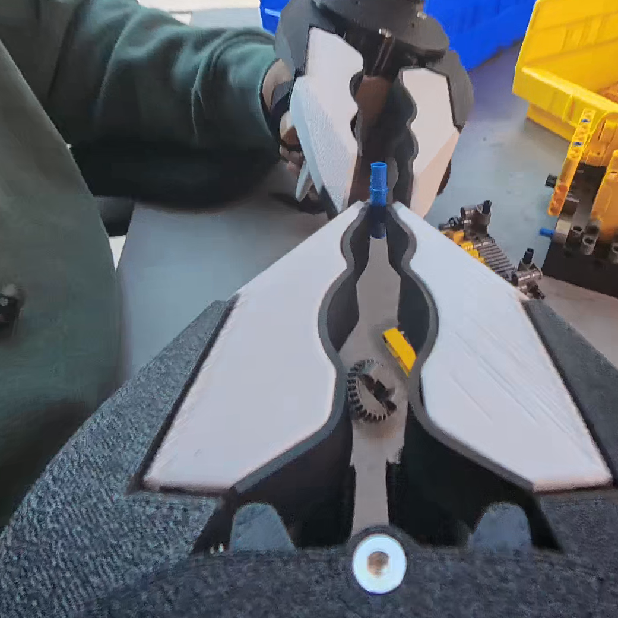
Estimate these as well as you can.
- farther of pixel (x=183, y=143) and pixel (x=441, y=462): Pixel (x=183, y=143).
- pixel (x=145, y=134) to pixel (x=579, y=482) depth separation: 11.9 in.
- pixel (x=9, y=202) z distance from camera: 9.7 in.
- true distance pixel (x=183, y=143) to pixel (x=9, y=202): 5.7 in.
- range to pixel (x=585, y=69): 15.7 in.
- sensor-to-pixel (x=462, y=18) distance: 16.1 in.
